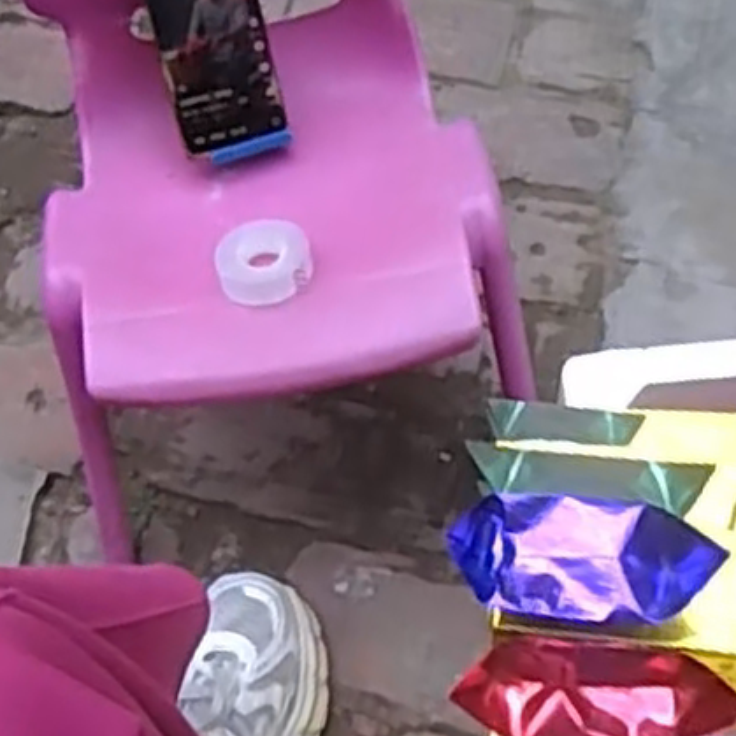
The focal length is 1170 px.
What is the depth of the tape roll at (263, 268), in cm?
75.5
